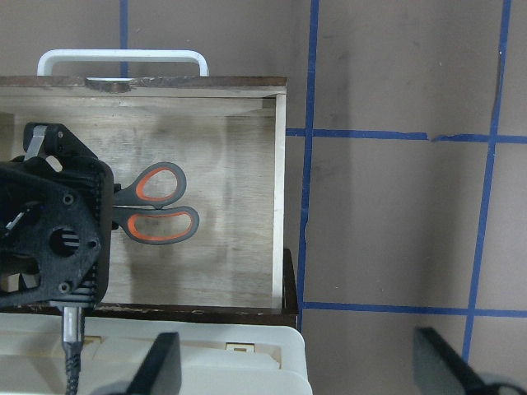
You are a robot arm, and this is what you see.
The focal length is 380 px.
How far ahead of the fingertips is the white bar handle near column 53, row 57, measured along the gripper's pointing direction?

around 22.0 cm

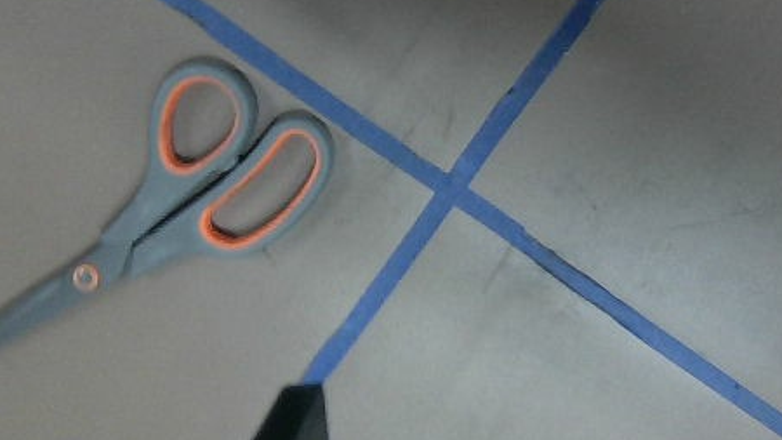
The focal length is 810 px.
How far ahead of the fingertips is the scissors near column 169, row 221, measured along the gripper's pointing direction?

around 17.6 cm

